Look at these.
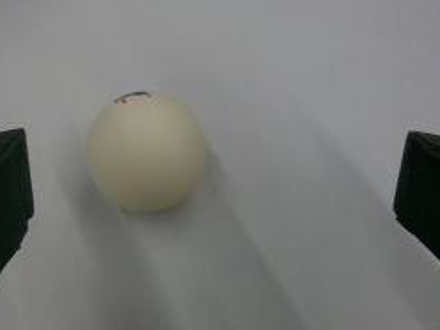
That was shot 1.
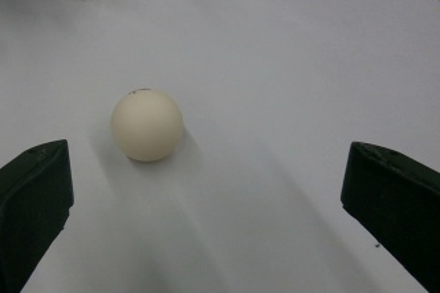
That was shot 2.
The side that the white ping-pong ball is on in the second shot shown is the left.
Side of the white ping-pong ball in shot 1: left.
